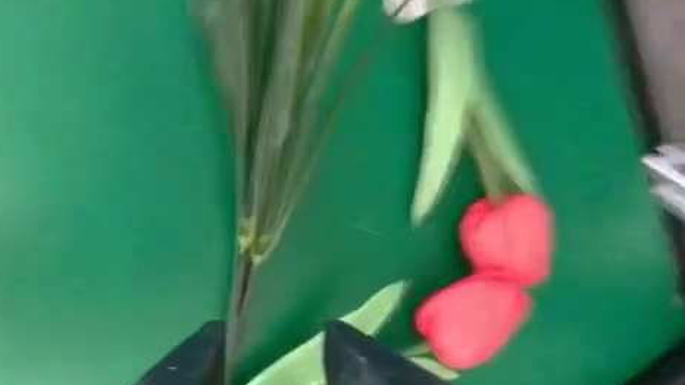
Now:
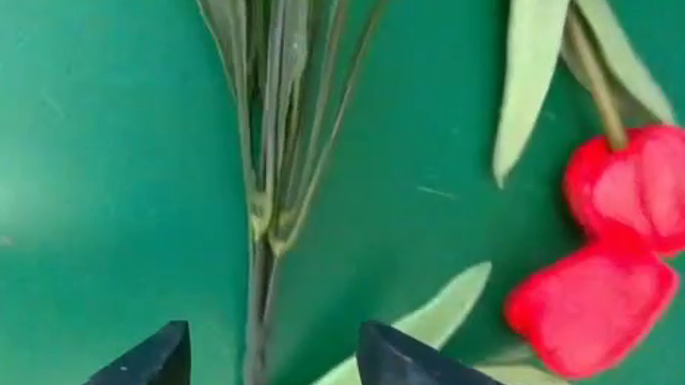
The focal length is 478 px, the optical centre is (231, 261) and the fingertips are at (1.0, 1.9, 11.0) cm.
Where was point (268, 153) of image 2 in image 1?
[256, 191]
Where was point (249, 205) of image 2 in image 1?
[238, 227]
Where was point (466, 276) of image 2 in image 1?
[387, 290]
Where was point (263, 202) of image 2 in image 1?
[249, 225]
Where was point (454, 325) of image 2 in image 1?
[377, 324]
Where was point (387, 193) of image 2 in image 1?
[336, 227]
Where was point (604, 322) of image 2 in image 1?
[480, 330]
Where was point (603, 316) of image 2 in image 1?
[480, 326]
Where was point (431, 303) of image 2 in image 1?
[362, 307]
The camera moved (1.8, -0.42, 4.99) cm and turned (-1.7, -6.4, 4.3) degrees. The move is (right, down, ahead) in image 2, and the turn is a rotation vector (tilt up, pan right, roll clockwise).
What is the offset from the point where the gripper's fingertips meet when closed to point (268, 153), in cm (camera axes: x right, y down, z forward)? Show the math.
Match in image 1: (256, 191)
Lens distortion: small
With the camera's turn undone = (256, 191) rotated by (1.7, 6.4, -4.3) degrees = (304, 172)
Shift in x = 304 - 268 = 36 px
Pixels from centre = 304 - 231 = 73 px
Depth = (focal length · move right - pixels from centre · move ahead) / shift = (478 · 1.8 - 73 · 4.99) / 36 = (860.4 - 364.27) / 36 = 496.13 / 36 = 13.8 cm
Right of the camera = (x - centre x) · depth / focal length = (268 - 231) · 13.8 / 478 = 1.1 cm
Down from the camera = (y - centre y) · depth / focal length = (153 - 261) · 13.8 / 478 = -3.1 cm
From the fingertips = (right, down, depth) - fingertips = (1.1, -3.1, 13.8) - (1.0, 1.9, 11.0) = (0.1, -5.0, 2.8) cm
Between the fingers? no
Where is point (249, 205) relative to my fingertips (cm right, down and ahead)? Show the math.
Match in image 1: (238, 227)
Lens distortion: small
With the camera's turn undone = (238, 227) rotated by (1.7, 6.4, -4.3) degrees = (289, 210)
Shift in x = 289 - 249 = 40 px
Pixels from centre = 289 - 231 = 58 px
Depth = (focal length · move right - pixels from centre · move ahead) / shift = (478 · 1.8 - 58 · 4.99) / 40 = (860.4 - 289.42) / 40 = 570.98 / 40 = 14.3 cm
Right of the camera = (x - centre x) · depth / focal length = (249 - 231) · 14.3 / 478 = 0.5 cm
Down from the camera = (y - centre y) · depth / focal length = (205 - 261) · 14.3 / 478 = -1.7 cm
From the fingertips = (right, down, depth) - fingertips = (0.5, -1.7, 14.3) - (1.0, 1.9, 11.0) = (-0.5, -3.6, 3.3) cm
Between the fingers? no
